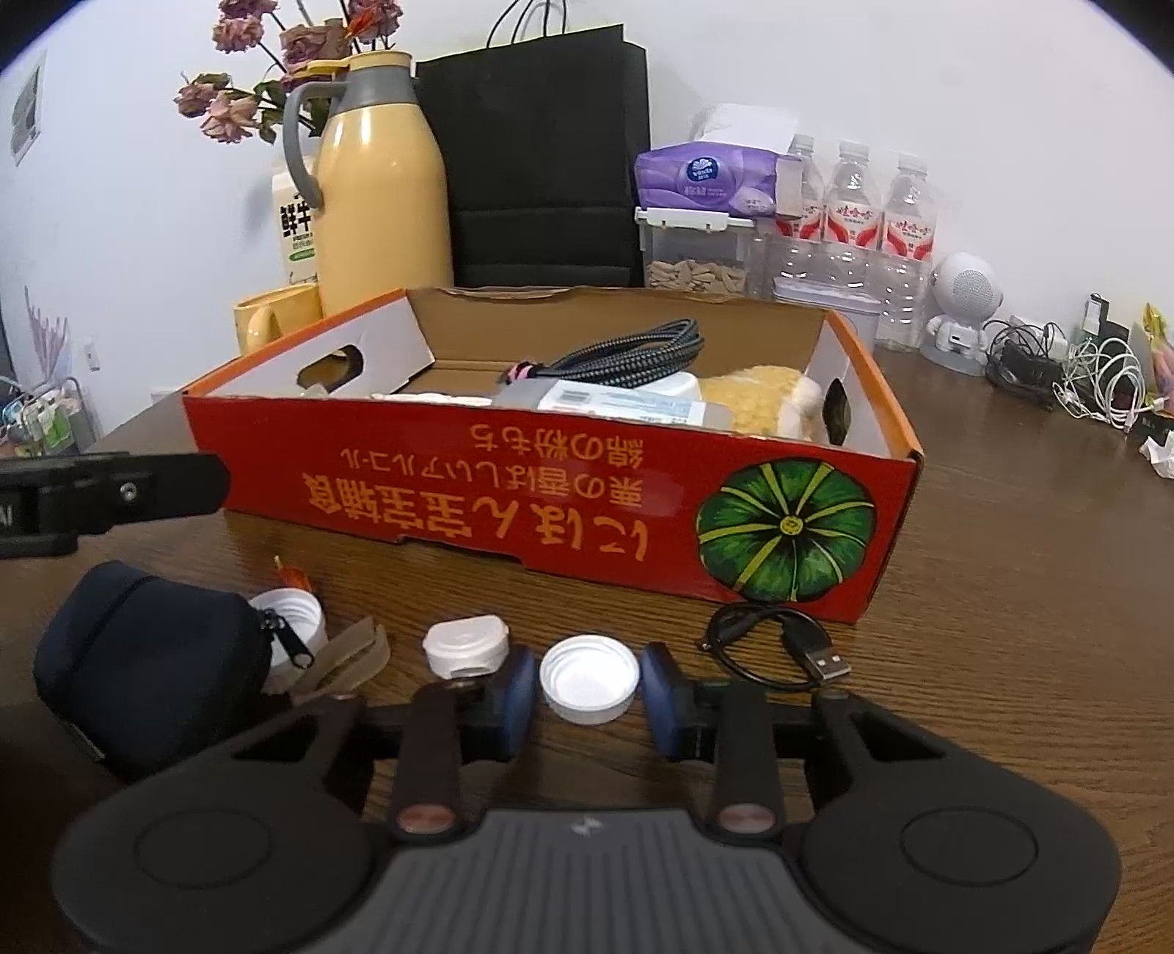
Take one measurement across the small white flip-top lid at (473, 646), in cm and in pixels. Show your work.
Actual size ≈ 2.7 cm
Endpoints: (425, 653), (508, 642)
Size in the image = √((508 − 425)² + (653 − 642)²) = 84 px
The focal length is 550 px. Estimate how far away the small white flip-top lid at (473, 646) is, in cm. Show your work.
Distance from the camera = focal length × actual size ÷ size in the image = 550 × 2.7 ÷ 84 = 17.7 cm
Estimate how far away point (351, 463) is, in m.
0.21
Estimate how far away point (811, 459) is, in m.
0.15
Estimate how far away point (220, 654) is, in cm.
12.9
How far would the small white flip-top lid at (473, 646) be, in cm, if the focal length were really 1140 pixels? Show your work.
Distance from the camera = focal length × actual size ÷ size in the image = 1140 × 2.7 ÷ 84 = 36.6 cm
